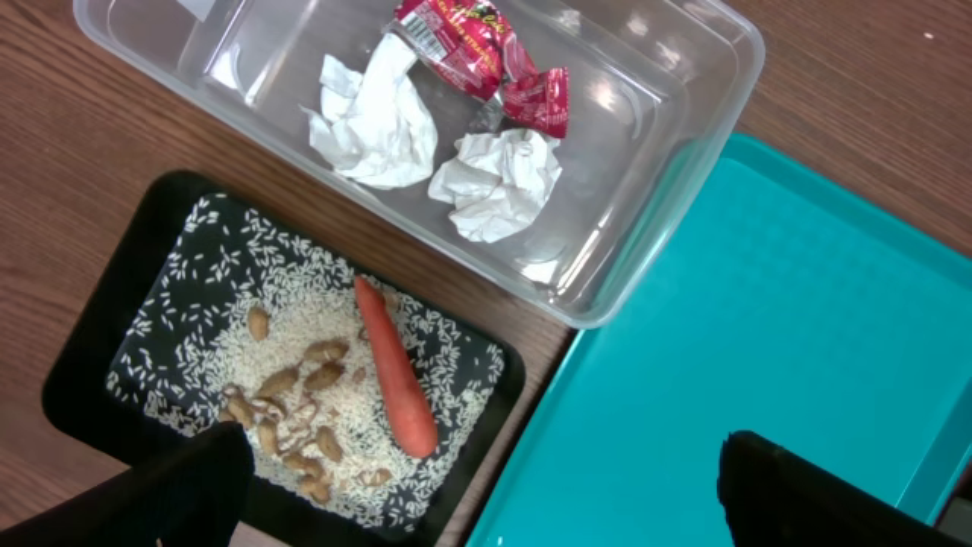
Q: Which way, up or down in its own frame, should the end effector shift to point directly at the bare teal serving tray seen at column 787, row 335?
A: Down.
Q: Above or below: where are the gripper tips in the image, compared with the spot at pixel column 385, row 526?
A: Above.
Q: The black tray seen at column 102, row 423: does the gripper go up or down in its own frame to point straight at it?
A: Down.
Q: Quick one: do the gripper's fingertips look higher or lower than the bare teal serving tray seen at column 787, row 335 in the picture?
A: Lower.
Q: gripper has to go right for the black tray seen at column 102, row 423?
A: No.
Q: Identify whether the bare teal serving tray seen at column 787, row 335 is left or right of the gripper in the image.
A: Right.
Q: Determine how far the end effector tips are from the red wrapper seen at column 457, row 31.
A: 29.3 centimetres.
